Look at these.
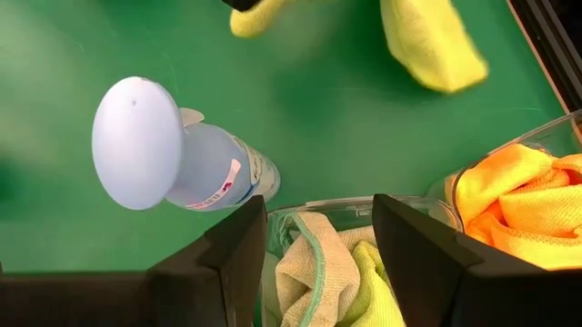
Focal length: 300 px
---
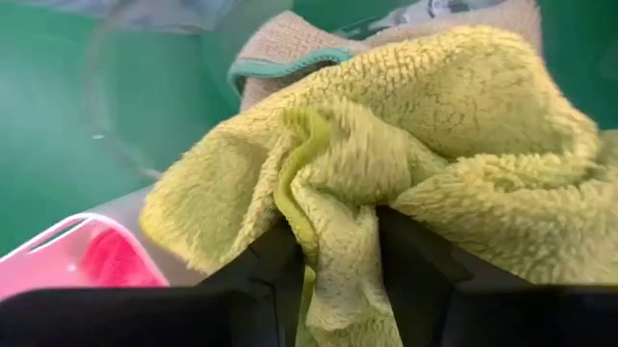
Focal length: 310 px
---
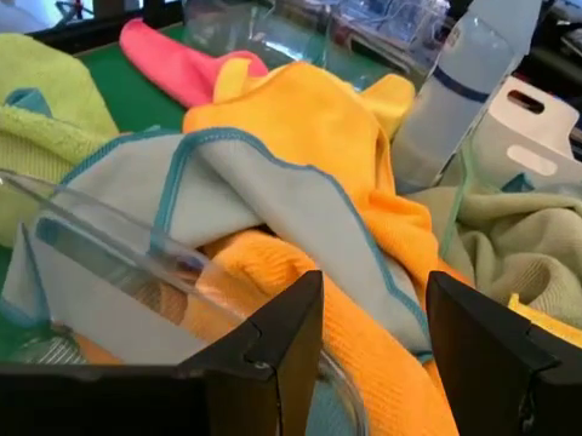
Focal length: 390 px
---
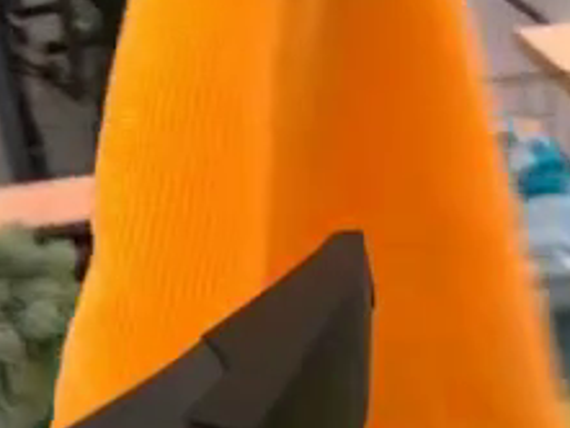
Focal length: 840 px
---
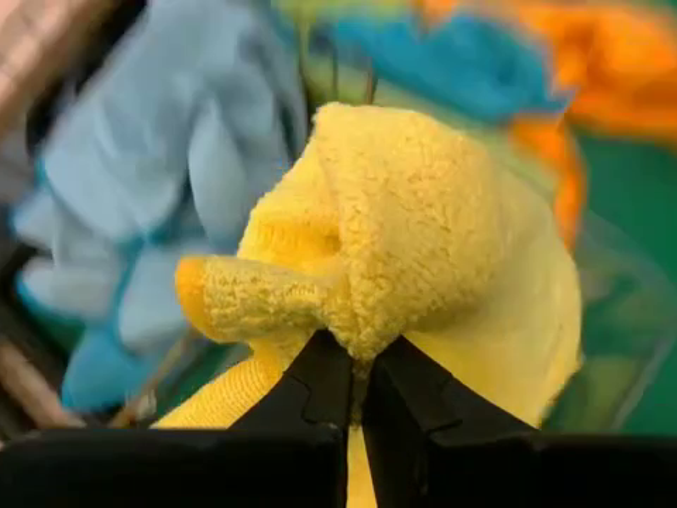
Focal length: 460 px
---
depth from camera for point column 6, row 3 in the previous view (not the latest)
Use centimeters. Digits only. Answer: 218.4
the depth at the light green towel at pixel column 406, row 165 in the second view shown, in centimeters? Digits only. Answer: 9.1
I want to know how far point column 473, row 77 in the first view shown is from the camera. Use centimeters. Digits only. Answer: 32.8
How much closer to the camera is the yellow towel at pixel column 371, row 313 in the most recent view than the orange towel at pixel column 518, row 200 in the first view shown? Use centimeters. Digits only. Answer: 15.6
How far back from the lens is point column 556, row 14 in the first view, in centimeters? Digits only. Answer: 32.5
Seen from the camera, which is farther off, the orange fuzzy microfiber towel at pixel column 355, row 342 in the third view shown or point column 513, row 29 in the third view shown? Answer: point column 513, row 29 in the third view shown
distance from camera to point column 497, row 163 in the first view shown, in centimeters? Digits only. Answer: 26.2
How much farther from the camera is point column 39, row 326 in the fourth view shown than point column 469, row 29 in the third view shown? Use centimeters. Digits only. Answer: 22.2
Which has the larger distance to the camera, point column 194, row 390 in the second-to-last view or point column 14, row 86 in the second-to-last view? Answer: point column 14, row 86 in the second-to-last view
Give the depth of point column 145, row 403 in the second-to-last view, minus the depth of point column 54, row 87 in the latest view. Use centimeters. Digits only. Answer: -34.0
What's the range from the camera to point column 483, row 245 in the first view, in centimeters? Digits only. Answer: 6.7
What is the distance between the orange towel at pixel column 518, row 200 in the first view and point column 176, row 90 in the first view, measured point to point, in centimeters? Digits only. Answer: 39.3
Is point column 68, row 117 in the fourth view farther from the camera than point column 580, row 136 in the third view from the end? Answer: Yes.
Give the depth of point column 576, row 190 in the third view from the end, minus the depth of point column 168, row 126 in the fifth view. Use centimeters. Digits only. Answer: 7.9
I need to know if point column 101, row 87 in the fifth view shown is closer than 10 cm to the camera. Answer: No.
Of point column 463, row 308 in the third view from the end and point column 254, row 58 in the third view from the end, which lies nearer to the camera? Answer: point column 463, row 308 in the third view from the end
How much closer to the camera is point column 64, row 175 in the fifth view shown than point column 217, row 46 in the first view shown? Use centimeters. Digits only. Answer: 12.5
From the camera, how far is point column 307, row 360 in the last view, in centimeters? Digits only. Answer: 7.9
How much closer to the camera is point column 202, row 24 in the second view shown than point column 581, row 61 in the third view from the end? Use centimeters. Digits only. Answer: 61.7
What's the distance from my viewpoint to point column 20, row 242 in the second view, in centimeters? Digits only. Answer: 26.5
